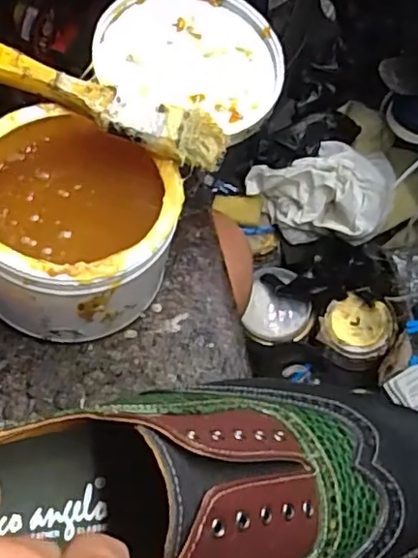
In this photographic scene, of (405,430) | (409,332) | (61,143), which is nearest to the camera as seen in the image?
(405,430)

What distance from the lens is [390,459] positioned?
28.1 cm

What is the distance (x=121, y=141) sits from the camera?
1.094 feet

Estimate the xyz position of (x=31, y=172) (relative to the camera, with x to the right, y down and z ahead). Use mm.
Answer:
(-96, -58, 332)

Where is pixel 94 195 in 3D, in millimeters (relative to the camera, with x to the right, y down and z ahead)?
(-61, -45, 327)

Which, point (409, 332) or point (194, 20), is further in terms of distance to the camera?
point (409, 332)

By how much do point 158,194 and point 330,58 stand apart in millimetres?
586

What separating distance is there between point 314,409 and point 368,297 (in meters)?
0.501

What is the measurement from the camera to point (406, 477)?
27.9 cm

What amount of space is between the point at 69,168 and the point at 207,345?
12.9 cm

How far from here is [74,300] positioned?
0.292 m

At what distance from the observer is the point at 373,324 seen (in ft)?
2.548

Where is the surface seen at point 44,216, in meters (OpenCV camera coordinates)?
(-0.086, -0.033, 0.320)

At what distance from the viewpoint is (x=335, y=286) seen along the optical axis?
0.760 meters

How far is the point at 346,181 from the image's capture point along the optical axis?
2.319 feet

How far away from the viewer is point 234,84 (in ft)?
1.158

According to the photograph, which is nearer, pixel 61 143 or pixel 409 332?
pixel 61 143

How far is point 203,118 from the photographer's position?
0.321m

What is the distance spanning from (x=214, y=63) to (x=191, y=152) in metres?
0.081

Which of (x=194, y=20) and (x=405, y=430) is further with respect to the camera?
(x=194, y=20)

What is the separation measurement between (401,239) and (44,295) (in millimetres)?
576

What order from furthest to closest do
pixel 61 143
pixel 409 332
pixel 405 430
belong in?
1. pixel 409 332
2. pixel 61 143
3. pixel 405 430

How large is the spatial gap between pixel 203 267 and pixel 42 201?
0.367 feet
